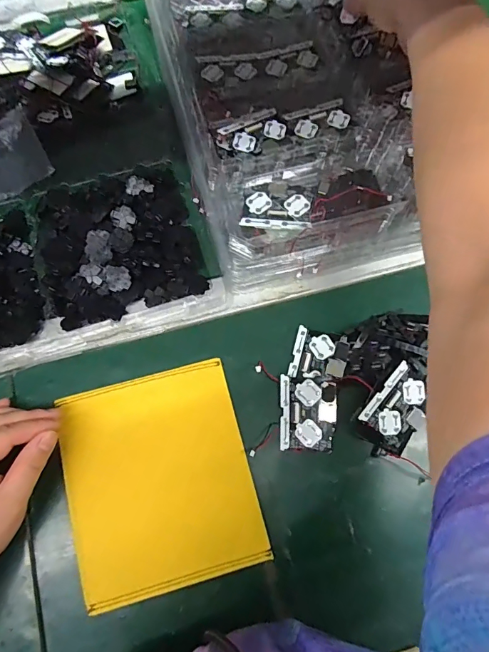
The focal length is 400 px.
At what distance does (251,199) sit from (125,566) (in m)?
0.330

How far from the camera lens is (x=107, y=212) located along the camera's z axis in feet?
1.240

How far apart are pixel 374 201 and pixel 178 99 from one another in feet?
0.723

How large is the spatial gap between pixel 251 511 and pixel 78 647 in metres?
0.165

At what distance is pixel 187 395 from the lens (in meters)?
0.356

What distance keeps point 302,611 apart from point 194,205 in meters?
0.370

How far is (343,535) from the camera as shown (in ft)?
1.100

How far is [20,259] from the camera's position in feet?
1.247

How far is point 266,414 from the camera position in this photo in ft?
1.170

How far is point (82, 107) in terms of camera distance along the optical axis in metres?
0.440

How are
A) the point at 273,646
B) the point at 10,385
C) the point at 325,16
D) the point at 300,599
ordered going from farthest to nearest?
the point at 325,16
the point at 10,385
the point at 300,599
the point at 273,646

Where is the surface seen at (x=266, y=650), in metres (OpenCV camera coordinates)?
(0.013, 0.193, 0.239)

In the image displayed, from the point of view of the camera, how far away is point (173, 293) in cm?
37.9

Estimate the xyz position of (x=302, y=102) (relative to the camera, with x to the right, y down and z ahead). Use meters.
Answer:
(0.058, -0.225, 0.404)

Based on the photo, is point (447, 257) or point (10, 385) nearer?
point (447, 257)

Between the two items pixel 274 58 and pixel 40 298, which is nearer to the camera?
pixel 40 298

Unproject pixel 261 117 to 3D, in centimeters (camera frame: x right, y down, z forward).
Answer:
(1.7, -20.3, 38.9)

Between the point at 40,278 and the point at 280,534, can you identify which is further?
the point at 40,278

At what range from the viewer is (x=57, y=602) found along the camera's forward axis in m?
0.309

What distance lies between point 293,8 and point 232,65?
11.6 cm

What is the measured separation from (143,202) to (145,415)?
0.205 metres

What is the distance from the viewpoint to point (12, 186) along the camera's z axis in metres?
0.406

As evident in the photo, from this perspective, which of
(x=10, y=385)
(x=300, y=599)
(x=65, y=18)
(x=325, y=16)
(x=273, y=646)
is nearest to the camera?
(x=273, y=646)
